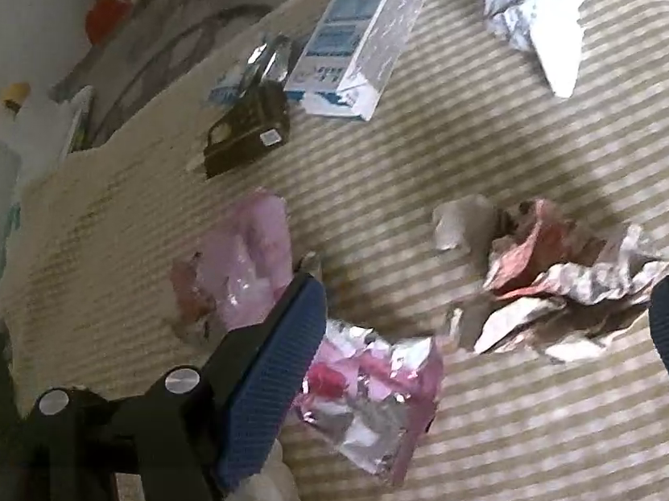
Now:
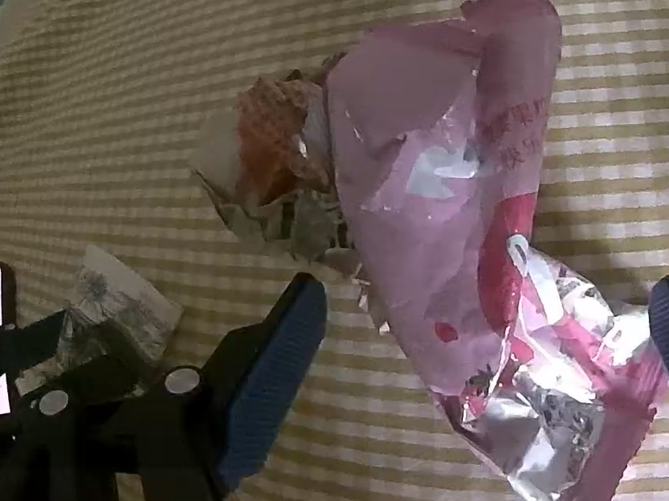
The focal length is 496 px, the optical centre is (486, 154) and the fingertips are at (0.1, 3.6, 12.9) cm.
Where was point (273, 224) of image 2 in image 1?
[202, 334]
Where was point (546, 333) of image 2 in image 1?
[348, 363]
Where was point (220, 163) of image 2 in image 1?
[171, 308]
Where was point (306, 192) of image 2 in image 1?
[211, 313]
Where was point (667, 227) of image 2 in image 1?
[427, 284]
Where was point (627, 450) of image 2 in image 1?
[422, 428]
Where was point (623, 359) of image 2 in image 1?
[415, 373]
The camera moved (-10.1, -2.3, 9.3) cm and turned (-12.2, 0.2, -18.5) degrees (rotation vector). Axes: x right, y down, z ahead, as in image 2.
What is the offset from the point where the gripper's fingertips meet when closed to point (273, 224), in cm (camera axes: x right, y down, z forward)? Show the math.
Match in image 1: (202, 334)
Lens distortion: too large to triangulate
Depth by eye ≈ 12.1 cm
Right of the camera ≈ -5.6 cm
Down from the camera ≈ 1.9 cm
From the fingertips = (right, down, depth) - fingertips = (-5.6, 1.9, 12.1) - (0.1, 3.6, 12.9) = (-5.7, -1.7, -0.8) cm
Between the fingers? no
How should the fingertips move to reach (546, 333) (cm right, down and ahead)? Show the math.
Match in image 1: (348, 363)
Lens distortion: too large to triangulate
Depth by eye ≈ 12.8 cm
Right of the camera ≈ 1.6 cm
Down from the camera ≈ 4.9 cm
From the fingertips = (right, down, depth) - fingertips = (1.6, 4.9, 12.8) - (0.1, 3.6, 12.9) = (1.5, 1.3, -0.1) cm
Between the fingers? maybe
